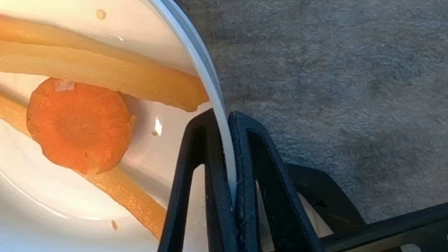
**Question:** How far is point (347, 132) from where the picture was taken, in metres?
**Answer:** 0.81 m

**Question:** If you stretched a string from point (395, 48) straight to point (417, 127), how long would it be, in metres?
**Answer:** 0.14 m

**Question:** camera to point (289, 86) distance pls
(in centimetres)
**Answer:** 80 cm

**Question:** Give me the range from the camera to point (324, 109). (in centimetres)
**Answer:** 80 cm

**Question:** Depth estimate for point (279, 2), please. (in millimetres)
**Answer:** 756 mm

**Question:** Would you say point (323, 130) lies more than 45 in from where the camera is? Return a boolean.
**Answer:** False

